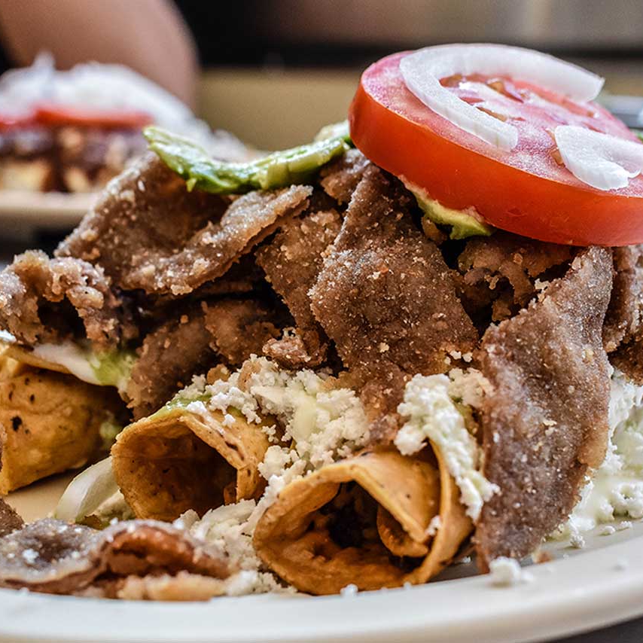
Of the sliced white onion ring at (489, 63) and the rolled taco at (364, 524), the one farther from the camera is the sliced white onion ring.
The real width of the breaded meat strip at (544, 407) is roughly 1 in.
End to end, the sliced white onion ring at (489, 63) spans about 2 in.
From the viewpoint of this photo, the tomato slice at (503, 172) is 10 in away.
